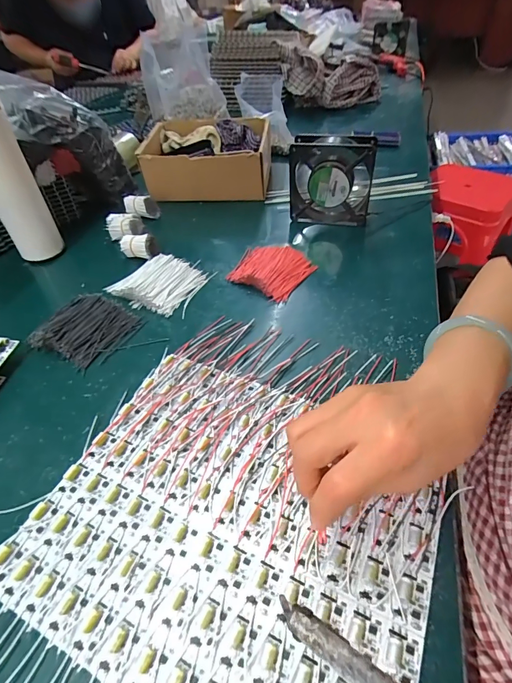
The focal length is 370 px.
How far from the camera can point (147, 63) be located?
0.64 m

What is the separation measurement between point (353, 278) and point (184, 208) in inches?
14.32

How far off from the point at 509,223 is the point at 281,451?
128.2 cm

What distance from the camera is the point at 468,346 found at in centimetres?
27.8

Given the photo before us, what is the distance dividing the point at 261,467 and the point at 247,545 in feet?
0.20

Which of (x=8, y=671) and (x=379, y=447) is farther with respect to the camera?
(x=8, y=671)

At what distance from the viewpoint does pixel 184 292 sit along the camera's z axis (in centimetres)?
49.2

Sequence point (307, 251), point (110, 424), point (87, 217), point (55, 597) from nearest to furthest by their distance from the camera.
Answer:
1. point (55, 597)
2. point (110, 424)
3. point (307, 251)
4. point (87, 217)

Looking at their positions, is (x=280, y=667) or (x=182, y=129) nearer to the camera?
(x=280, y=667)

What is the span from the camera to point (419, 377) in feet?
0.84

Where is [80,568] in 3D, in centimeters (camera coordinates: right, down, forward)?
(-12.8, 16.5, 26.8)

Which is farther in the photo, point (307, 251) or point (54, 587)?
point (307, 251)

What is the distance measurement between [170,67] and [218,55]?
605 mm

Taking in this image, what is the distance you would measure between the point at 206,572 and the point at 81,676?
9.0 cm

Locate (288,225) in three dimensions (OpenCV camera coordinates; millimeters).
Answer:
(54, -191, 607)

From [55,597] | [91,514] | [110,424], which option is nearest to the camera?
[55,597]

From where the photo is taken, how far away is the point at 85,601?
0.833 feet

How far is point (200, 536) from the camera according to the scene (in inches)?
10.93

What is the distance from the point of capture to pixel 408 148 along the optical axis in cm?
91.7

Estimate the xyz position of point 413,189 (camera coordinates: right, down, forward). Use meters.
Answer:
(0.276, -0.267, 0.649)

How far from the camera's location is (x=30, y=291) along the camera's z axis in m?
0.54

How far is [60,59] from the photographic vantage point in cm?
143.3

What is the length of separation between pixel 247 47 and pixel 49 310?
1024mm
